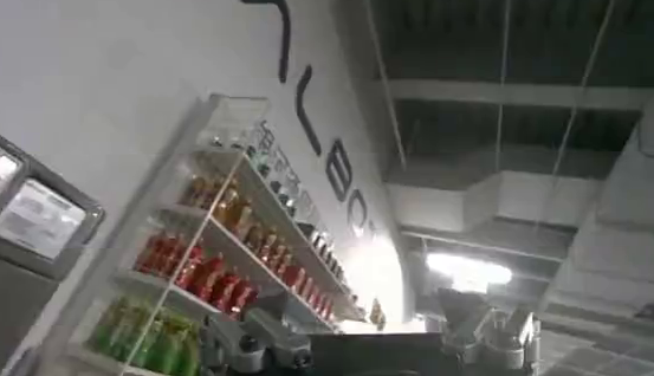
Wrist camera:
Measured from the camera, the spot at <490, 229> is 19ft away.
Between the spot at <426, 8> and the spot at <318, 112>, the one that lies farther from the camera is the spot at <426, 8>.
The z-distance from the camera to the spot at <455, 181> is 16ft.
Taking depth into account, the spot at <318, 112> and the spot at <455, 181> are 8ft apart.
Depth-wise, of the spot at <470, 82> and the spot at <164, 82>, the nearer is the spot at <164, 82>.
The z-distance from the camera to the spot at <549, 84> is 11ft.
